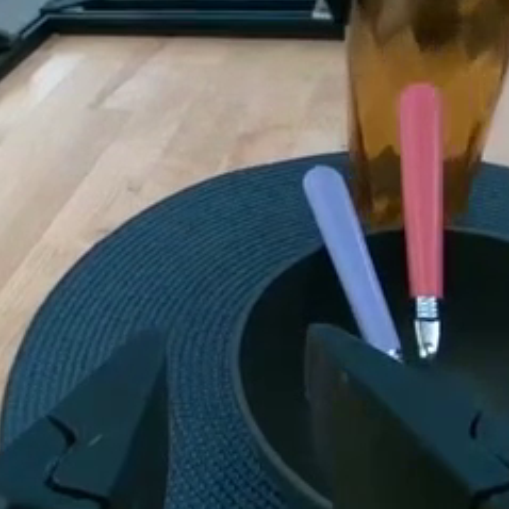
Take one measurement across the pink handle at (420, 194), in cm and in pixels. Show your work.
Actual size ≈ 9.5 cm
Endpoints: (420, 84), (420, 297)
Apparent size = 297 - 84 = 213 px
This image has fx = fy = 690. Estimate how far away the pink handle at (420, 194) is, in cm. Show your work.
Depth = focal length · actual size / apparent size = 690 · 9.5 / 213 = 30.8 cm
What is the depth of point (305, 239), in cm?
41.7
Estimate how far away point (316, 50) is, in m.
0.64
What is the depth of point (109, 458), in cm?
6.4
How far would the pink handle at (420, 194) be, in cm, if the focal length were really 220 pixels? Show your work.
Depth = focal length · actual size / apparent size = 220 · 9.5 / 213 = 9.8 cm
